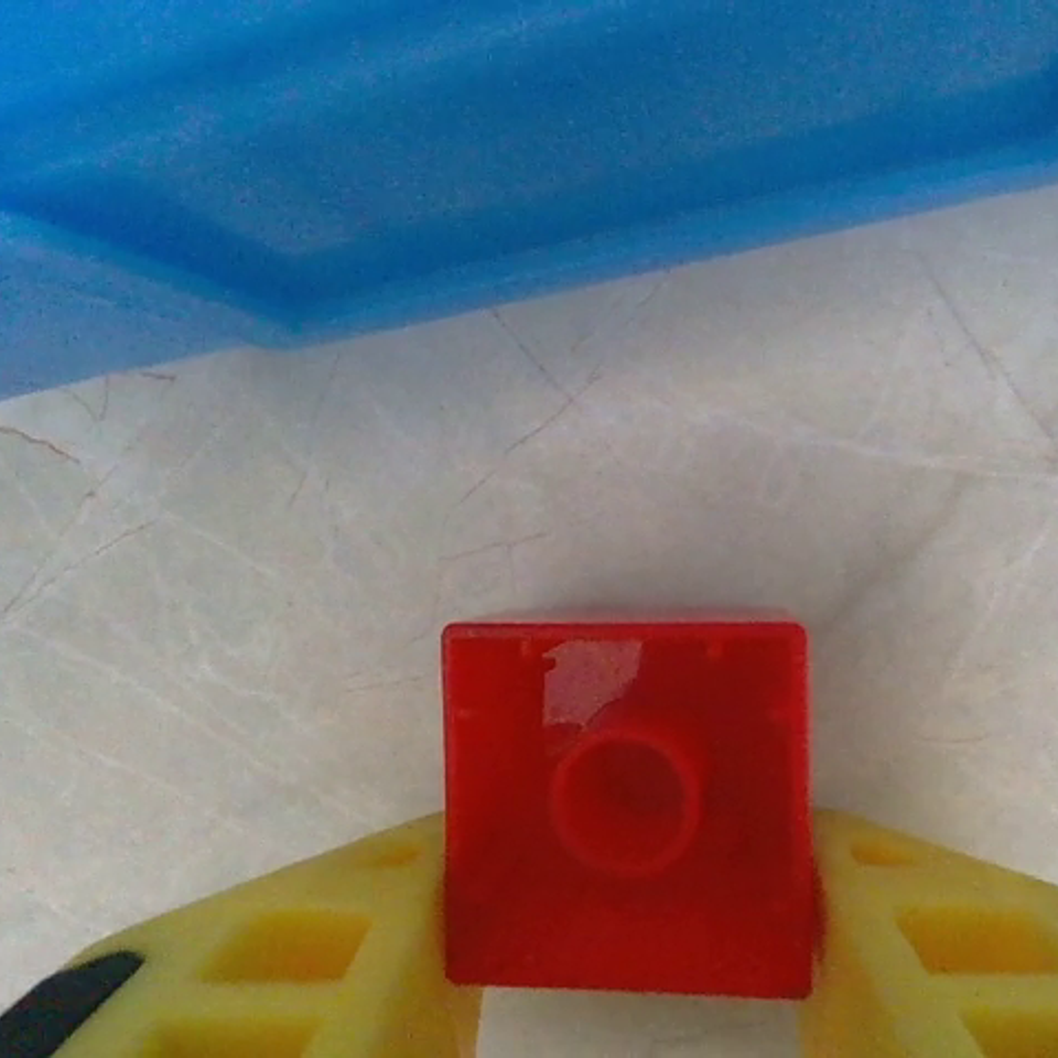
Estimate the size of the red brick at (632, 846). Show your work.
Actual size: about 3.2 cm
Endpoints: (632, 622), (632, 990)
Size in pixels = 990 - 622 = 368 px
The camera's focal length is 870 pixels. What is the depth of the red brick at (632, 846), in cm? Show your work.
Depth = focal length * actual size / size in pixels = 870 * 3.2 / 368 = 7.6 cm
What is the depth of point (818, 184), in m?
0.076
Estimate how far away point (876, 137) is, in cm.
6.7
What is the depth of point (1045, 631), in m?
0.091
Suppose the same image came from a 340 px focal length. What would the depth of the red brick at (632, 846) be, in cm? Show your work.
Depth = focal length * actual size / size in pixels = 340 * 3.2 / 368 = 3.0 cm
